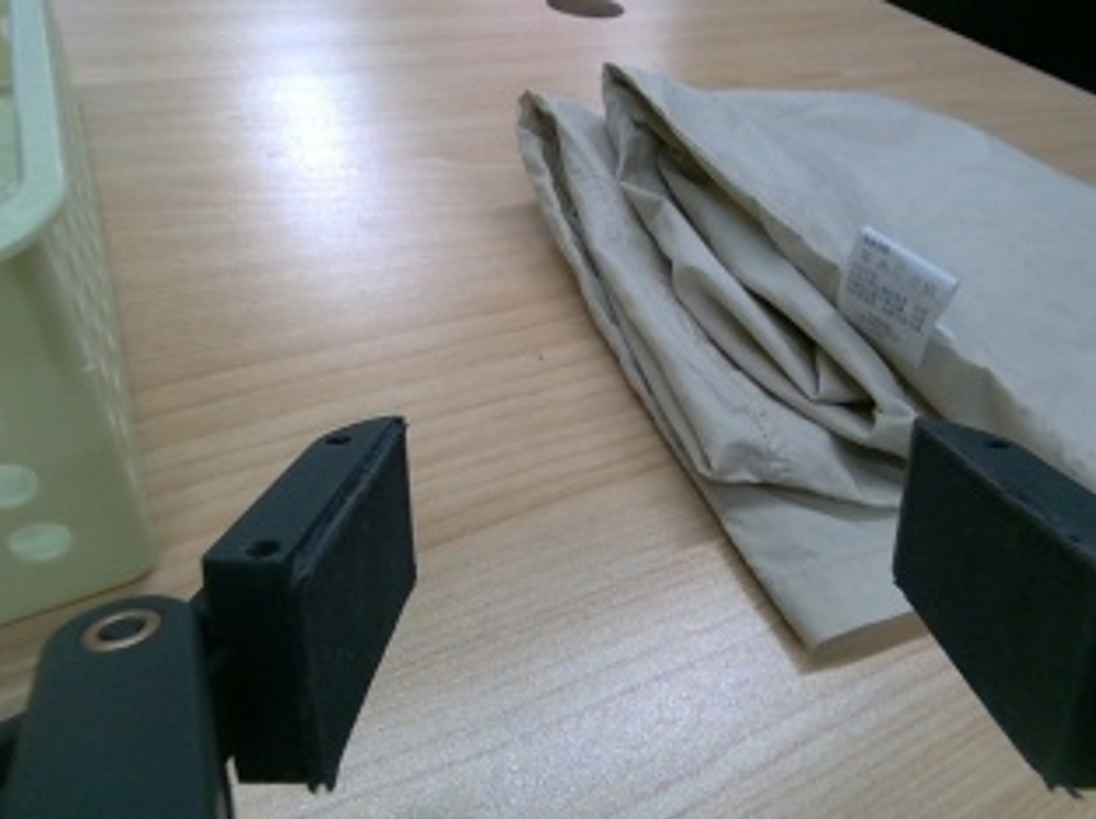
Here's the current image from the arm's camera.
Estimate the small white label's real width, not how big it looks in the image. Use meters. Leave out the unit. 0.023
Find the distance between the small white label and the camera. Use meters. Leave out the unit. 0.174
